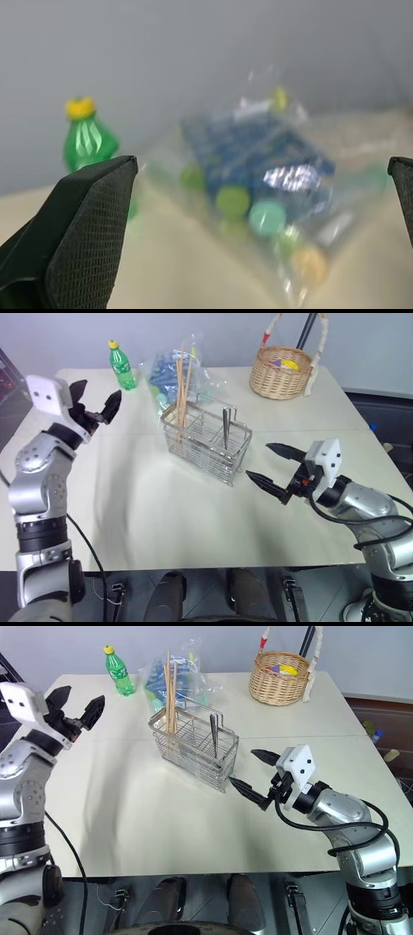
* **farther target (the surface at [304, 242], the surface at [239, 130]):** The surface at [239, 130]
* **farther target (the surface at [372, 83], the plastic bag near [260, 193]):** The surface at [372, 83]
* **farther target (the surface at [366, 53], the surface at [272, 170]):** The surface at [366, 53]
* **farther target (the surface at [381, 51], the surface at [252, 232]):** The surface at [381, 51]
